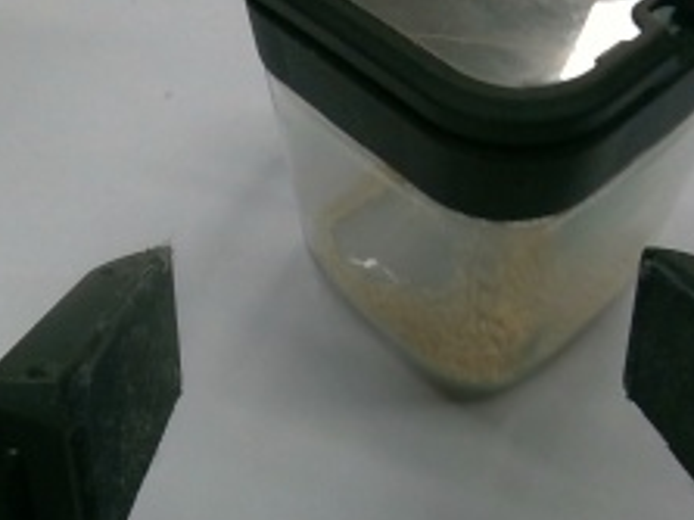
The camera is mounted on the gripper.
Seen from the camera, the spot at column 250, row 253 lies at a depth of 18.4 cm.
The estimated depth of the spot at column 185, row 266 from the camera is 18.4 cm.
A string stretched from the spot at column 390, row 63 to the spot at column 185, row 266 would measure 10.7 cm.
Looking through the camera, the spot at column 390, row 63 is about 9.4 cm away.
